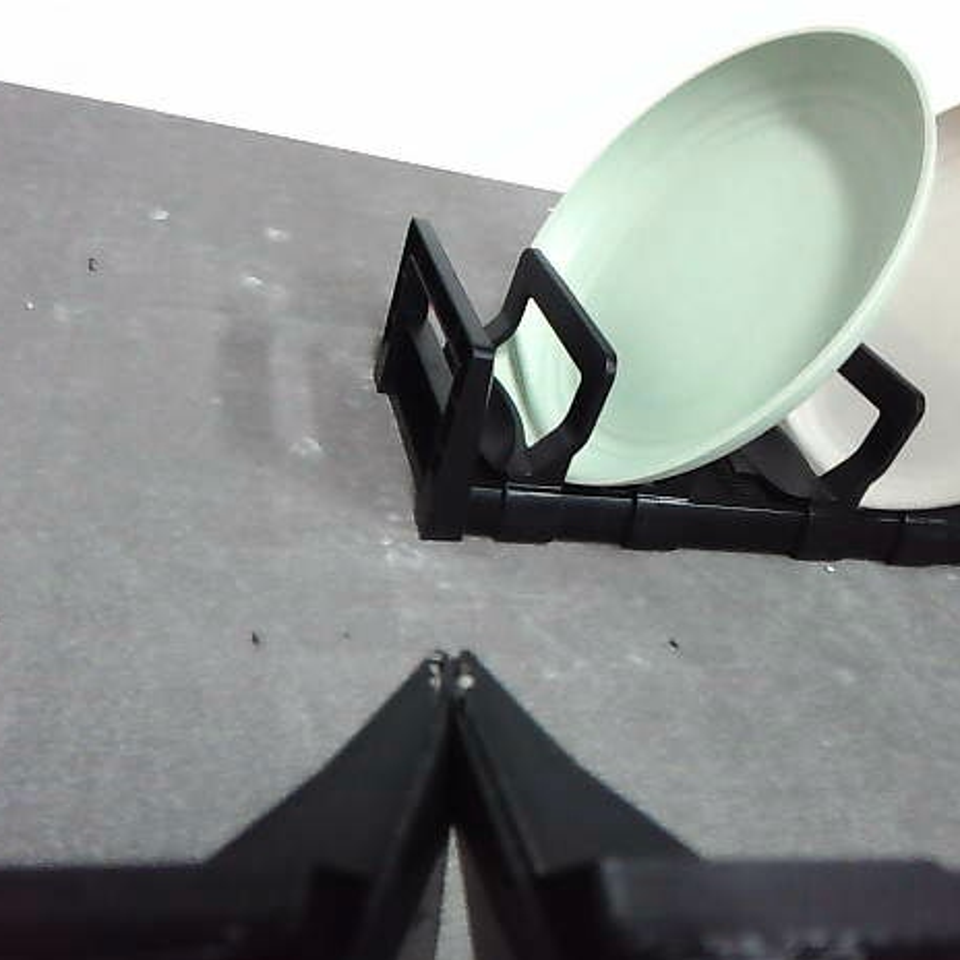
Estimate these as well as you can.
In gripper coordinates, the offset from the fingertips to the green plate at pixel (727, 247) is 0.113 m to the right, 0.031 m up and 0.282 m forward.
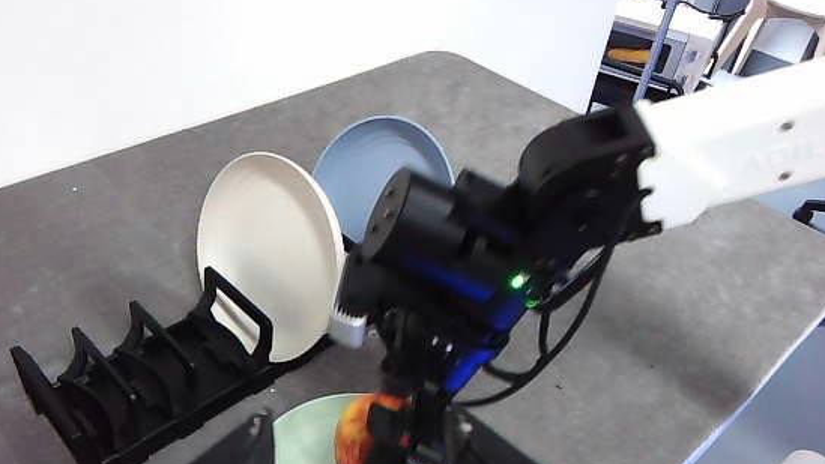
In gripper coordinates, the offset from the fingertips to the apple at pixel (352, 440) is 0.007 m to the left, 0.219 m down and 0.337 m forward.
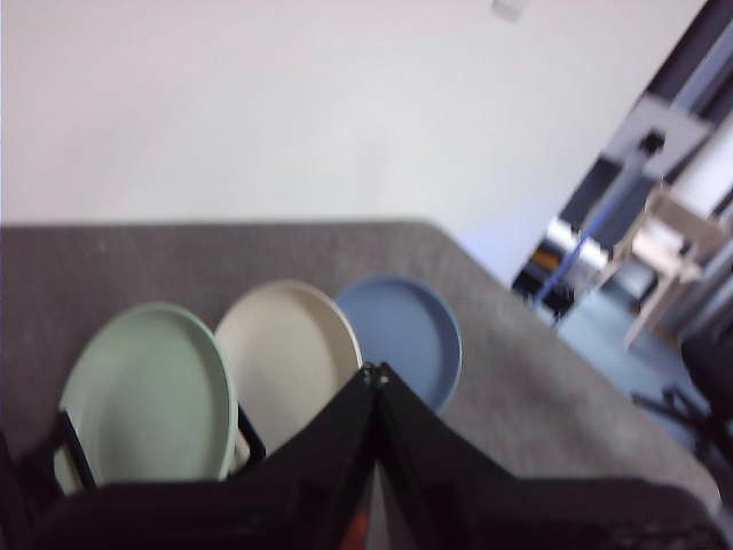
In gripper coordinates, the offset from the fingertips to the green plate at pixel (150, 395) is 0.196 m to the left, 0.187 m down and 0.276 m forward.
